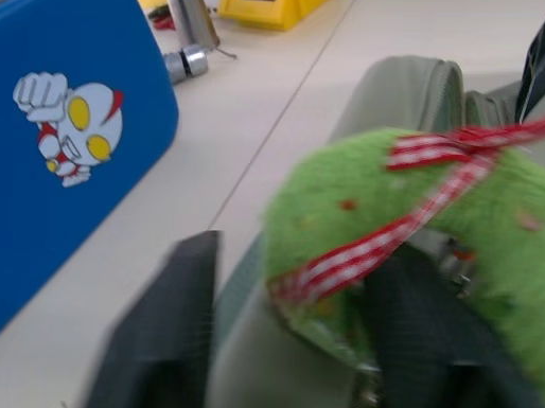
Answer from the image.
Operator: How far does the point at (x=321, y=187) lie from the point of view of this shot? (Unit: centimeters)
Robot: Somewhere near 9.0 centimeters.
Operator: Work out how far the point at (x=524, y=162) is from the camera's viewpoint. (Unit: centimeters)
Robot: I'd say 8.4 centimeters.
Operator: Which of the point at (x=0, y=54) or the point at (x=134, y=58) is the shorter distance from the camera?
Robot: The point at (x=0, y=54) is in front.
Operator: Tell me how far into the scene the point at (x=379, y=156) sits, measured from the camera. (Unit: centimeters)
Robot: The depth is 8.9 centimeters.
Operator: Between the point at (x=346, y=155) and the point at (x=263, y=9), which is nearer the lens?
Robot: Closer: the point at (x=346, y=155)
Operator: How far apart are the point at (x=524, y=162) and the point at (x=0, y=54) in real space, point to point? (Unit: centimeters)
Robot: Roughly 30.5 centimeters.
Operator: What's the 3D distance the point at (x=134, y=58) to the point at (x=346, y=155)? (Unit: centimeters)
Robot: About 32.9 centimeters.
